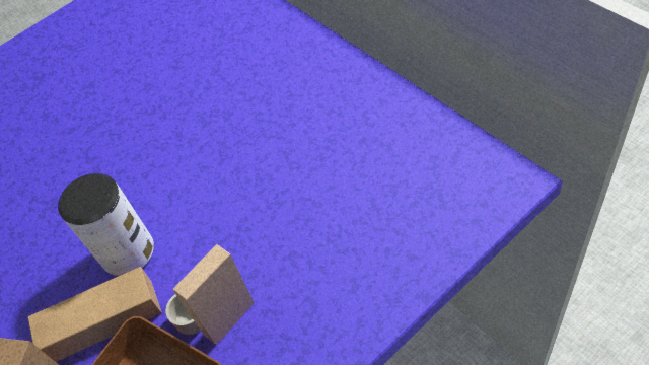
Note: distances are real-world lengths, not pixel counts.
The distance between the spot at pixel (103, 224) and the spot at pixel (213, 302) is 145 millimetres.
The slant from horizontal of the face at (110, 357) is 90 deg.
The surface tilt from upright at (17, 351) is 89 deg.
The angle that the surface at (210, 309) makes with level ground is 90 deg.
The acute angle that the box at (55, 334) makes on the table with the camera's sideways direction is 24 deg.
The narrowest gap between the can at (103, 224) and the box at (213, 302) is 118 millimetres.
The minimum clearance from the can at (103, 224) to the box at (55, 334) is 18 millimetres.
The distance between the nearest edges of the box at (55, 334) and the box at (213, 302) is 59 millimetres.
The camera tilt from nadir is 36 deg.
